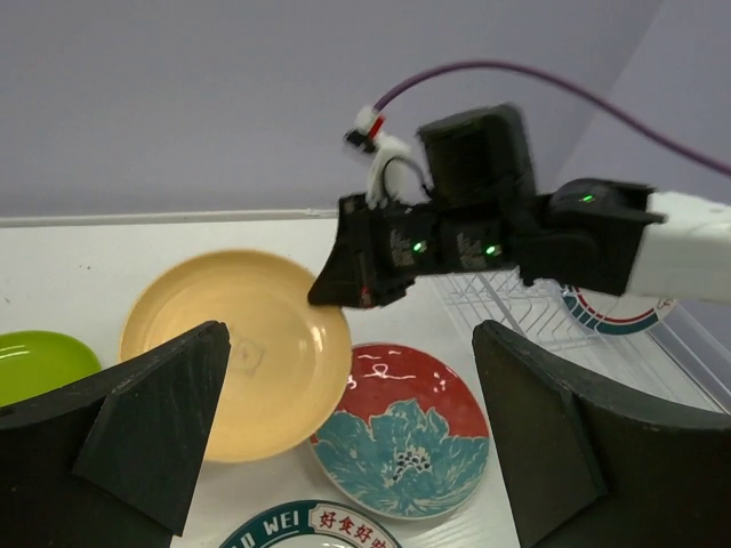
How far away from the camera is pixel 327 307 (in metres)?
0.432

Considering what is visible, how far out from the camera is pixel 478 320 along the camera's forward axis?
68.4 cm

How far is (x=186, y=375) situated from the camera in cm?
11.7

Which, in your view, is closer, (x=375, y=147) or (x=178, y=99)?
(x=375, y=147)

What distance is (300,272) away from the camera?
1.436ft

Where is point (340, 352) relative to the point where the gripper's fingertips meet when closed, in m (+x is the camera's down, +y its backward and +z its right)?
(0.050, -0.266, -0.020)

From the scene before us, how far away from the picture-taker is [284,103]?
0.653 meters

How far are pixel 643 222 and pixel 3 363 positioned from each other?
0.575 meters

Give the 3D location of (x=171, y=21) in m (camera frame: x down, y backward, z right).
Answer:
(-0.312, -0.532, -0.237)

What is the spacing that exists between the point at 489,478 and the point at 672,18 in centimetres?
79.8

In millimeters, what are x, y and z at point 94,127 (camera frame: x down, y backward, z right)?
(-203, -584, -363)

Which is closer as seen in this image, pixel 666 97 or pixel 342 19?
pixel 342 19

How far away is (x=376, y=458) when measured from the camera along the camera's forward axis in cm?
47.0

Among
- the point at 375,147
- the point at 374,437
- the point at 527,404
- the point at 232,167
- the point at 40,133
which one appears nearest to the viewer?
the point at 527,404

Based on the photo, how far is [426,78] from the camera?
68.5cm

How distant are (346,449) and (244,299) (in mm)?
188

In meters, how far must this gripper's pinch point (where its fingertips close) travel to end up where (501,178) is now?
0.195

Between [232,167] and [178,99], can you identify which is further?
[232,167]

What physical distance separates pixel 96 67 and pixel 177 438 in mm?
593

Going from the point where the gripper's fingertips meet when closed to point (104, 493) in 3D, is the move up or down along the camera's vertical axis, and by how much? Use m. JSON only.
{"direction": "down", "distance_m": 0.023}

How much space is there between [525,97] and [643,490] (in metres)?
0.862

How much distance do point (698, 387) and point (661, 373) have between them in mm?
59

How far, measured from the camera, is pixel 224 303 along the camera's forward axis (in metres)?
0.427

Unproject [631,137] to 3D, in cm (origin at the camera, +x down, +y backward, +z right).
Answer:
(-26.7, -82.5, 48.9)

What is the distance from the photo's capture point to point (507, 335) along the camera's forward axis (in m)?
0.125

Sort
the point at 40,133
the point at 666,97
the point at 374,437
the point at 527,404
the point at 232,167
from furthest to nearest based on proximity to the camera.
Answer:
the point at 666,97 → the point at 232,167 → the point at 40,133 → the point at 374,437 → the point at 527,404

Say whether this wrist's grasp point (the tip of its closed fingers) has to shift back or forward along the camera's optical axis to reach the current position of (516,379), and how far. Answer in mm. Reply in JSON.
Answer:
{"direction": "back", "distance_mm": 40}
